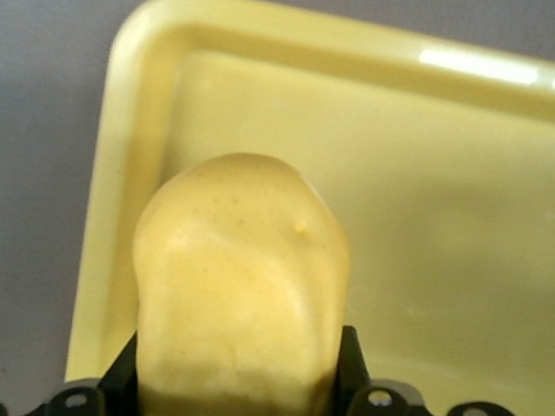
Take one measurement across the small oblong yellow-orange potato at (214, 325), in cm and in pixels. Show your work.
Actual size: about 4.8 cm
Edge pixels: (136, 325), (342, 325)
Apparent size = 342 - 136 = 206 px
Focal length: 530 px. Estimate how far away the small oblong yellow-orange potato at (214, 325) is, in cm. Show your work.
Distance from the camera = focal length * actual size / apparent size = 530 * 4.8 / 206 = 12.3 cm
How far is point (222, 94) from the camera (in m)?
0.258
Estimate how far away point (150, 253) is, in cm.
12.1
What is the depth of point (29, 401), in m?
0.294
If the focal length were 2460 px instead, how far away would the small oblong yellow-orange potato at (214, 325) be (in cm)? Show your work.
Distance from the camera = focal length * actual size / apparent size = 2460 * 4.8 / 206 = 57.3 cm
